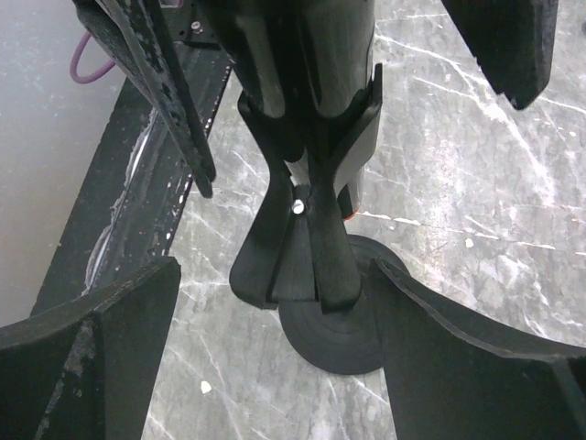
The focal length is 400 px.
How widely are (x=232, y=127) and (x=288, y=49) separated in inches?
12.15

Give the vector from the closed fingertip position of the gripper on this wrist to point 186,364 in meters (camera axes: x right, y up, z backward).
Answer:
(-0.082, -0.104, -0.186)

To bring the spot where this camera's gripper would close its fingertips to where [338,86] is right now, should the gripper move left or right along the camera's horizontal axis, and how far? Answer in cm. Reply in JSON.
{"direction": "right", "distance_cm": 2.1}

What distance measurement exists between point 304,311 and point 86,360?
0.252 meters

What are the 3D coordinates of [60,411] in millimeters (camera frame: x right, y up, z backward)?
(-44, -36, -74)

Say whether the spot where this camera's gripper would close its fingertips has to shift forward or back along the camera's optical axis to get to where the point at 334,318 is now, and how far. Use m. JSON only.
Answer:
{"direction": "forward", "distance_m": 0.172}

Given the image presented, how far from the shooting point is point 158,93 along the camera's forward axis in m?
0.085

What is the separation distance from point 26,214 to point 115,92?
16.4cm

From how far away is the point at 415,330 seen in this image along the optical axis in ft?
0.315

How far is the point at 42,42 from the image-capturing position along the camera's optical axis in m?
0.490

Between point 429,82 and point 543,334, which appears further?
point 429,82

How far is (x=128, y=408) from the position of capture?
106 millimetres

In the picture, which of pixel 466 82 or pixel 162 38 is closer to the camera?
pixel 162 38

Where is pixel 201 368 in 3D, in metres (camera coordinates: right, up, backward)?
(-0.077, -0.124, -0.331)

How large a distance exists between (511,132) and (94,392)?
362mm

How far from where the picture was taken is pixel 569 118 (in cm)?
33.6

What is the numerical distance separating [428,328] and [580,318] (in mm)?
275

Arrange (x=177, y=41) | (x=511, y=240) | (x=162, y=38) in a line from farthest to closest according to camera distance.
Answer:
(x=177, y=41) > (x=511, y=240) > (x=162, y=38)

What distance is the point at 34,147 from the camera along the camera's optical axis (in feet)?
1.440

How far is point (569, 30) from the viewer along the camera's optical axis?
0.360 metres

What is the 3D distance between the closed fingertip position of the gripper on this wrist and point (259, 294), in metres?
0.033

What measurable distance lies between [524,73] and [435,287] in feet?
0.773

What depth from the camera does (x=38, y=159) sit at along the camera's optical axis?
43.2 cm

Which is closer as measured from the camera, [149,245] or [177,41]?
[149,245]

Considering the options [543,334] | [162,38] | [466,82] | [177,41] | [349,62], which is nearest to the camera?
[162,38]

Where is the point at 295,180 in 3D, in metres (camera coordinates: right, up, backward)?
(0.001, 0.013, -0.127)

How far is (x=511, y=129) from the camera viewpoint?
34.3cm
